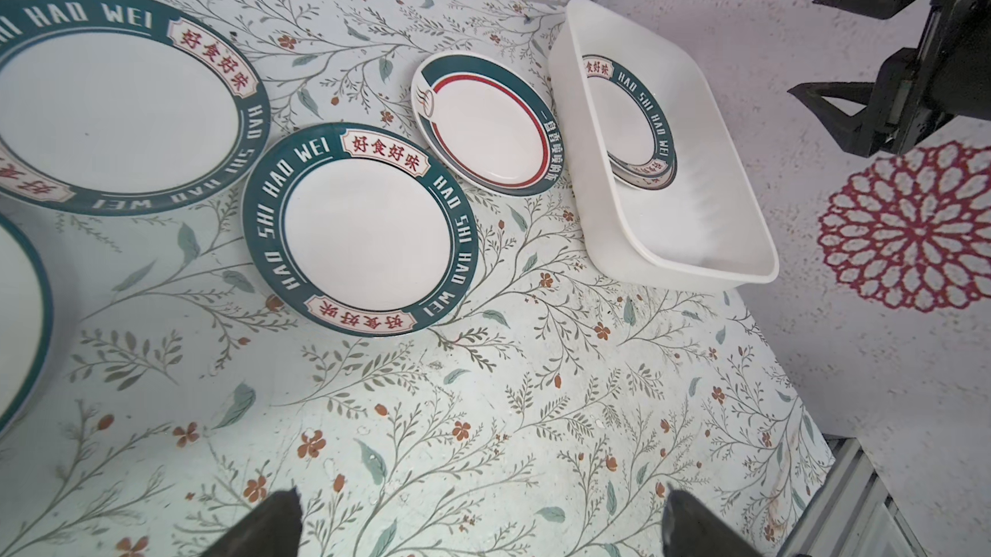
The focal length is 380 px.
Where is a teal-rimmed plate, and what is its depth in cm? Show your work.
Location: (487, 125)
Endpoints: (419, 67), (555, 182)
Size in pixels = sqrt((555 - 419)^2 + (182 - 67)^2) = 178 px
Physical size: about 18.0 cm
Distance = focal length * physical size / size in pixels = 380 * 18.0 / 178 = 38.4 cm
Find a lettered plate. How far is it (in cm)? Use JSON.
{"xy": [118, 104], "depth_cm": 26.8}
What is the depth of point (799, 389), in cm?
55.1
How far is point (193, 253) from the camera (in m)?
0.255
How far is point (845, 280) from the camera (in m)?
0.482
